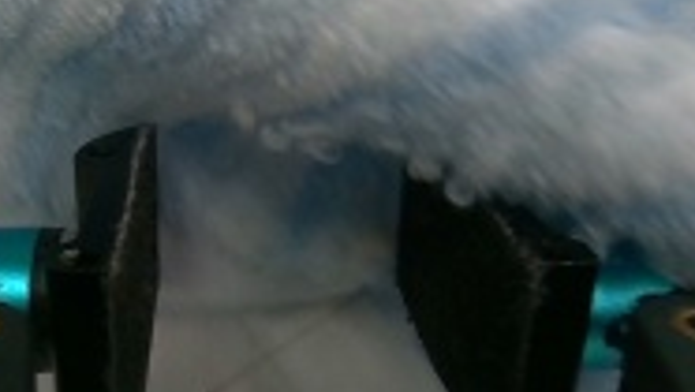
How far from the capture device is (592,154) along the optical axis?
0.084 metres

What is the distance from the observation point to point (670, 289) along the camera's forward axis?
3.38 inches

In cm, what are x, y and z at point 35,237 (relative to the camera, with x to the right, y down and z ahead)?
(-3.1, 0.4, 7.8)

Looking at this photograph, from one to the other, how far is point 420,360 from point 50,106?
0.061m

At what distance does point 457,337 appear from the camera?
0.091 meters

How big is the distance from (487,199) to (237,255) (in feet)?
0.106

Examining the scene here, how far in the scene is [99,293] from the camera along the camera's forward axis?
0.072m

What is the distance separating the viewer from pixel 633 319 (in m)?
0.077

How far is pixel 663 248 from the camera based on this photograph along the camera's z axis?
0.087 metres

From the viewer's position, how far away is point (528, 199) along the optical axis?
0.286ft

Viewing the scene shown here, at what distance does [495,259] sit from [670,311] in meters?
0.015

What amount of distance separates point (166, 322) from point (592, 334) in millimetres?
58

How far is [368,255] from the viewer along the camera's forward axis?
0.336ft

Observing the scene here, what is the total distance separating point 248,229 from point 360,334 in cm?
2.9

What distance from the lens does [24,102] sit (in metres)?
0.101

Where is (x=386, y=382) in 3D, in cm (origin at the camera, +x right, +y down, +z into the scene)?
(0.5, 2.5, 11.5)

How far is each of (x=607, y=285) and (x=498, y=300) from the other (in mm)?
10

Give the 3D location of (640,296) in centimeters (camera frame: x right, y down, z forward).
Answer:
(2.6, 0.9, 8.0)
